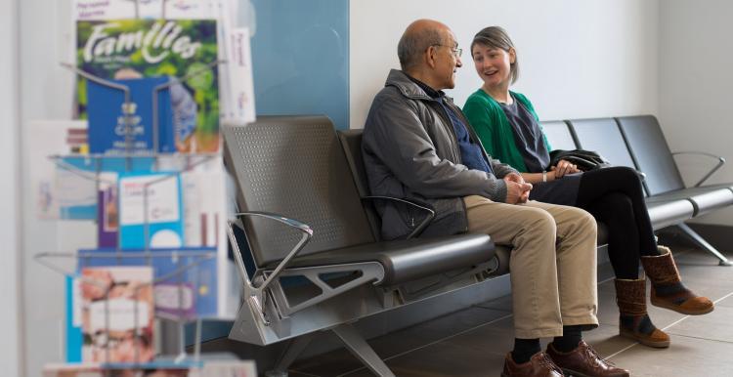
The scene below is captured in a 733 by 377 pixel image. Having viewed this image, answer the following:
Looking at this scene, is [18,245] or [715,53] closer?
[18,245]

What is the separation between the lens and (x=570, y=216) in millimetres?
3352

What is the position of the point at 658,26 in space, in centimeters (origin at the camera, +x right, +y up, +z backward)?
(216, 120, -677)

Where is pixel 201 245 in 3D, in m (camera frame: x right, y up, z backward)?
(-0.27, -0.09, -1.48)

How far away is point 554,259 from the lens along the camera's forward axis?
313 cm

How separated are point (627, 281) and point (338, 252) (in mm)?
1268

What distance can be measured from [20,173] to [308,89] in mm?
1311

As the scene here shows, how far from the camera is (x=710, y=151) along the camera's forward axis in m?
6.52

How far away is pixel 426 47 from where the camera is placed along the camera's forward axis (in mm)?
3506

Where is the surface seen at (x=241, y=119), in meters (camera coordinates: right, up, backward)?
(-0.21, 0.11, -1.52)

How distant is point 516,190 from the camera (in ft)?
11.2

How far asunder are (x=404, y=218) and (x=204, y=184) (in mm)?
1840

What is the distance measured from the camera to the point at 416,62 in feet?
11.6

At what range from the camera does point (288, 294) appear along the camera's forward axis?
2.89m

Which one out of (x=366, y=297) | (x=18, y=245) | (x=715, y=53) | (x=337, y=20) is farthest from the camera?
(x=715, y=53)

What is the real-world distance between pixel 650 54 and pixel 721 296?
8.33 feet

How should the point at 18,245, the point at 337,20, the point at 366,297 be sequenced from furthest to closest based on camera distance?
the point at 337,20, the point at 366,297, the point at 18,245

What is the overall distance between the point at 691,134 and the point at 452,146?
12.3 ft

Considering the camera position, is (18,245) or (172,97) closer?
(172,97)

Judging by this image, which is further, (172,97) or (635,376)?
(635,376)

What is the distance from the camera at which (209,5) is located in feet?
5.01

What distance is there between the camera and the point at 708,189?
5.46m

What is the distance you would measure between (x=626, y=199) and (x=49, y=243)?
89.4 inches
